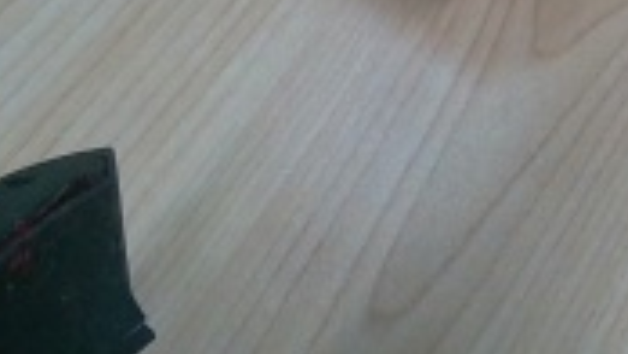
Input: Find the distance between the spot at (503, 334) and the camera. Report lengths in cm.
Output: 11.9
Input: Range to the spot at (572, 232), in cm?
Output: 12.5
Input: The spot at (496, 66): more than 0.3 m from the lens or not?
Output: no
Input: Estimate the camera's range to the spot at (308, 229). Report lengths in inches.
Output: 5.3
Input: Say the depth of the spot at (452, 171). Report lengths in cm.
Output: 13.5
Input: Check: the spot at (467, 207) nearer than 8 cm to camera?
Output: no
